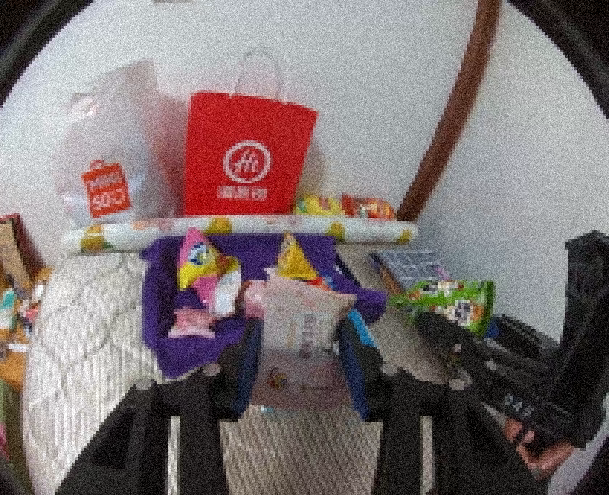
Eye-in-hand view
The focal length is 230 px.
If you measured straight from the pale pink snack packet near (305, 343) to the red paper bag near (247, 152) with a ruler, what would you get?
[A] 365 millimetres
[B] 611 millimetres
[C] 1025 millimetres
[A] 365 millimetres
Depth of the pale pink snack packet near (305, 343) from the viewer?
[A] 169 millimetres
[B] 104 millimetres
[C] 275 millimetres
[B] 104 millimetres
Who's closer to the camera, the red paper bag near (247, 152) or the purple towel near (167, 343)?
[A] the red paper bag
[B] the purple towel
[B] the purple towel
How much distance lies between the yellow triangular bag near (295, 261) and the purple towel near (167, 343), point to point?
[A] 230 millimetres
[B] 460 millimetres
[A] 230 millimetres
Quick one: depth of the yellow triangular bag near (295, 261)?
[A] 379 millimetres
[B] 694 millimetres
[A] 379 millimetres
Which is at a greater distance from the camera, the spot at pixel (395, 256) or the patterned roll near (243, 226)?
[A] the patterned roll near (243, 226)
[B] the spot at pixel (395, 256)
[B] the spot at pixel (395, 256)
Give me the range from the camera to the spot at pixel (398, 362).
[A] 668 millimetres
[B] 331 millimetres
[B] 331 millimetres
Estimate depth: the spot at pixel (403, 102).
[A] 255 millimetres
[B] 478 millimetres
[B] 478 millimetres
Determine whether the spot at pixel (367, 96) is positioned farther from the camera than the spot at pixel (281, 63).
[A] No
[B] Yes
[B] Yes
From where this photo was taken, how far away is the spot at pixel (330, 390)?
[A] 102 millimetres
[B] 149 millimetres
[A] 102 millimetres
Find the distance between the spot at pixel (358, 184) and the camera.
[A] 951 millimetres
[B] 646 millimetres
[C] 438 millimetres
[B] 646 millimetres
